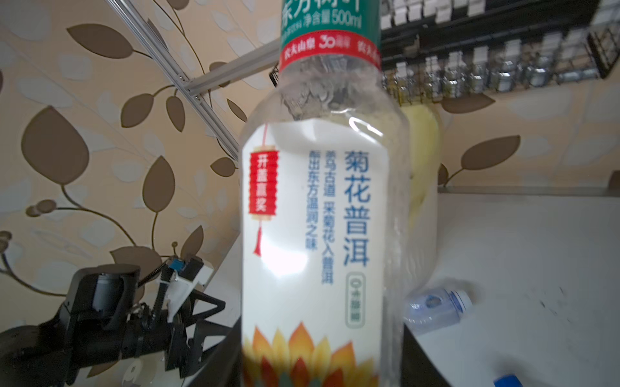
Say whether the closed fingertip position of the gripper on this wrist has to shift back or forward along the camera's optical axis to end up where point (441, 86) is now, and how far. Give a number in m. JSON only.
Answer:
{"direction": "forward", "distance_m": 0.169}

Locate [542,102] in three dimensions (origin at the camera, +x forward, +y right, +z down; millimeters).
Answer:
(370, 388, -139)

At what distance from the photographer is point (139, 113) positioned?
0.588 m

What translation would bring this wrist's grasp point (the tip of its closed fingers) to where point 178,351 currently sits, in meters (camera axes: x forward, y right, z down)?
(0.228, -0.205, 0.175)

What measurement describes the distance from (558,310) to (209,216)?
0.861 m

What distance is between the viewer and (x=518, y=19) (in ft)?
0.642

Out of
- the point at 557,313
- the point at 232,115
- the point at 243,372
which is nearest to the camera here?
the point at 243,372

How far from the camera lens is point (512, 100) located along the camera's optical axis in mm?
386

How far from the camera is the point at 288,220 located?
58 mm

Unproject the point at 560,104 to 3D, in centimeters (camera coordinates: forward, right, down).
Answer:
(36.3, 41.2, -13.4)

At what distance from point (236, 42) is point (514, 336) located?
0.745 meters

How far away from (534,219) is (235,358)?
577 mm

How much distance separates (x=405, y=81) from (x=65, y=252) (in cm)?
75.4

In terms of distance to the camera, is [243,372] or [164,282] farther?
[164,282]

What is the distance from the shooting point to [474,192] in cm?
51.1

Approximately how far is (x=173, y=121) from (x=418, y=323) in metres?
0.788

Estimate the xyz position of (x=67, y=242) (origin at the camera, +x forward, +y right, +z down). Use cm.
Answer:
(48.9, -56.0, 11.1)

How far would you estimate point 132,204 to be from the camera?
583mm

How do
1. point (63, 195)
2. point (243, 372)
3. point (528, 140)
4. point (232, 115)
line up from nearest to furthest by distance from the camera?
1. point (243, 372)
2. point (528, 140)
3. point (63, 195)
4. point (232, 115)

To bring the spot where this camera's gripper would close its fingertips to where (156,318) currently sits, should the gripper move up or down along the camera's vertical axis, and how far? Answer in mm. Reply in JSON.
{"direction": "down", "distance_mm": 130}

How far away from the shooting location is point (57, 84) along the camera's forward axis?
470 mm

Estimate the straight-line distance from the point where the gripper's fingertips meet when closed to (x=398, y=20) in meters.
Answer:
0.273

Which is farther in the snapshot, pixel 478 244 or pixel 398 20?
pixel 478 244

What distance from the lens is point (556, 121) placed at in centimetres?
38.0

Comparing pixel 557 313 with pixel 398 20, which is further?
pixel 557 313

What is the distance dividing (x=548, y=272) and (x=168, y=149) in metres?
0.912

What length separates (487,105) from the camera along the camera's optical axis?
40.6cm
